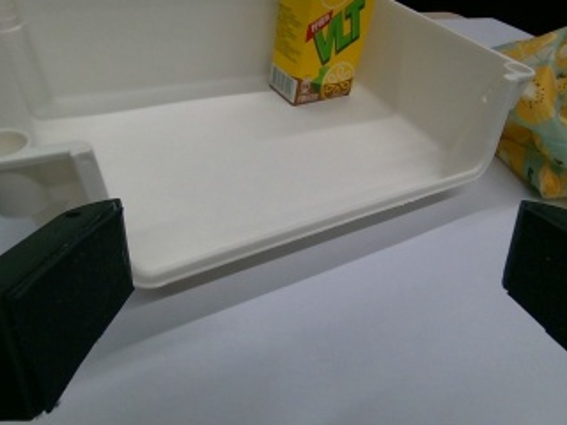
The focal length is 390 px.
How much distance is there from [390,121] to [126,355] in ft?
0.885

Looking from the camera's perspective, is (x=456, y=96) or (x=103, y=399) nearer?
(x=103, y=399)

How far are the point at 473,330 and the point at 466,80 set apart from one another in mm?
180

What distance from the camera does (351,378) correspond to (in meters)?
0.166

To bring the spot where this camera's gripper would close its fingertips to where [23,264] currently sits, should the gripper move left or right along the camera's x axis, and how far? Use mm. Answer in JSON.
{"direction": "left", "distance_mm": 55}

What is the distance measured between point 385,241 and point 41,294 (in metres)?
0.193

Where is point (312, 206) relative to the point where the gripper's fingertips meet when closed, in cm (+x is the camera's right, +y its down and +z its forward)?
(0.6, -0.6, 13.0)

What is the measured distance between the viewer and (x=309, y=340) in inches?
6.93

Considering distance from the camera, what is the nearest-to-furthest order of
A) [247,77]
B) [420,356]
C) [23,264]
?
[23,264], [420,356], [247,77]

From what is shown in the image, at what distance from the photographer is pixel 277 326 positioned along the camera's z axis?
0.179m

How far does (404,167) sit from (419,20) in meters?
0.121

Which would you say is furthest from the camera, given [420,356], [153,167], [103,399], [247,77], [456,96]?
[247,77]

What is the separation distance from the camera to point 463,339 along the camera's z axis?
187mm

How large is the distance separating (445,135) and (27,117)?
29.6 cm

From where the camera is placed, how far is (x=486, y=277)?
21.7 cm

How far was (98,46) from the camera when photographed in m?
0.272

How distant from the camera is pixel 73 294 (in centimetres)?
7.1

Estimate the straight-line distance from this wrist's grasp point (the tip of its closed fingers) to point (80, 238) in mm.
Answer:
63

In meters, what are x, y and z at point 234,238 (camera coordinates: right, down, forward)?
(-0.027, 0.014, 0.215)

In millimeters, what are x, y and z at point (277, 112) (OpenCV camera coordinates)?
(-5, -83, 318)

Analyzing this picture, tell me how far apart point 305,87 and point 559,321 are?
0.912 ft

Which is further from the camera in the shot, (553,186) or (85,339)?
(553,186)

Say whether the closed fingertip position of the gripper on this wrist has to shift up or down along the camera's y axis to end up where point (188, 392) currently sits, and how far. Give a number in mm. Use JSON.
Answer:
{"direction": "down", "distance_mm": 70}

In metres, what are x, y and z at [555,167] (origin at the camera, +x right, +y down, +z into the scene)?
(0.190, -0.032, 0.262)

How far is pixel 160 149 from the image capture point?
0.858ft

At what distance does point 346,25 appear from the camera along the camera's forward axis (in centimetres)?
30.1
